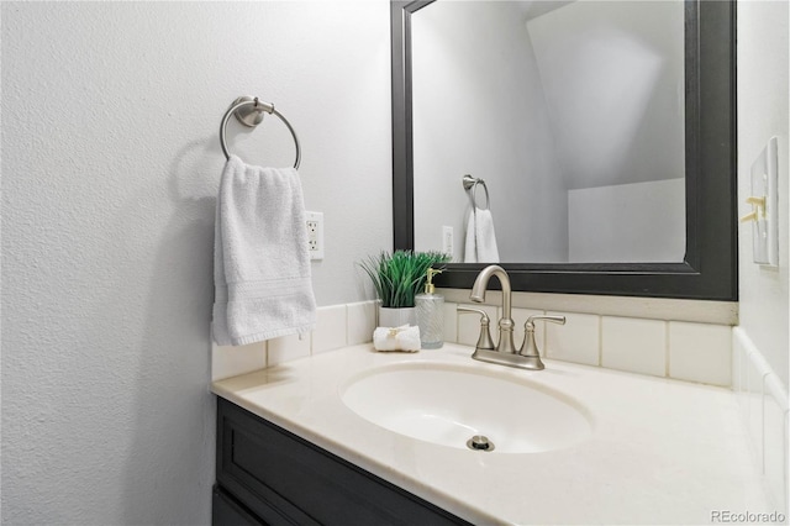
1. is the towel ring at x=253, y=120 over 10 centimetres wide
Yes.
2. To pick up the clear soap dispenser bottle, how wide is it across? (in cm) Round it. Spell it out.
Six centimetres.
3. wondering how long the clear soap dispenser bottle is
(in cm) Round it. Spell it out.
Eighteen centimetres.
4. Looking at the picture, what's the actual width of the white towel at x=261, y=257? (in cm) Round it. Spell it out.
Sixteen centimetres.
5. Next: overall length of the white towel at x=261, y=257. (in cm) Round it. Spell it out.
Thirty centimetres.
